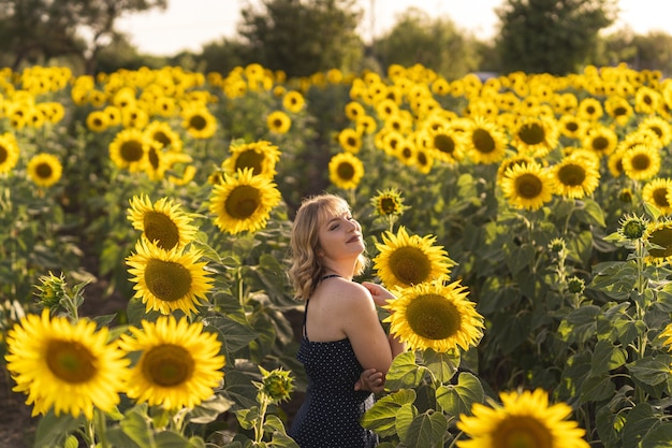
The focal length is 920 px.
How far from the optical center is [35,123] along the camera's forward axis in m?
8.77

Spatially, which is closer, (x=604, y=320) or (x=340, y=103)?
(x=604, y=320)

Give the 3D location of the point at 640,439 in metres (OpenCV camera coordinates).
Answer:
(1.00, 0.71, 3.03)

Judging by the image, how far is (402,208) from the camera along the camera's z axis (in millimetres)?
4129

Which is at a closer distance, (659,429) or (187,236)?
(659,429)

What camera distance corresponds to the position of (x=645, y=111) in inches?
325

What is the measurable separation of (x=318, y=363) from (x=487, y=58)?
163 ft

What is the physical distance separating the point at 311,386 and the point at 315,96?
1621 centimetres

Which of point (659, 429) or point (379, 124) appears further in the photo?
point (379, 124)

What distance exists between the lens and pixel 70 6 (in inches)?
1741

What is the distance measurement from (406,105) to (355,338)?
1019 centimetres

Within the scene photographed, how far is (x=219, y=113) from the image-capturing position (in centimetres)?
1568

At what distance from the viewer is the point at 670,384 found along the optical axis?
2.92 metres

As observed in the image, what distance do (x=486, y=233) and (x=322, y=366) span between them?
86.3 inches

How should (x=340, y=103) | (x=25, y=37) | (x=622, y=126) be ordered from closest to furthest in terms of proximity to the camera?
1. (x=622, y=126)
2. (x=340, y=103)
3. (x=25, y=37)

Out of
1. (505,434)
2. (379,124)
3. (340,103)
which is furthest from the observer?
(340,103)

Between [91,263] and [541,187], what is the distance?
5559 millimetres

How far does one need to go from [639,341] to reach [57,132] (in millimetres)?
8725

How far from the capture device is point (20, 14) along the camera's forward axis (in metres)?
42.3

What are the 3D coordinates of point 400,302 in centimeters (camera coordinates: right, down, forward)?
(19, 23, 272)

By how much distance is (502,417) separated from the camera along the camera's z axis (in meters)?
1.77

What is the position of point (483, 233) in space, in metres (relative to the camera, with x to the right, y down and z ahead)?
(0.86, 0.06, 5.33)

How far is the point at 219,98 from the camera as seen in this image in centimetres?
1795
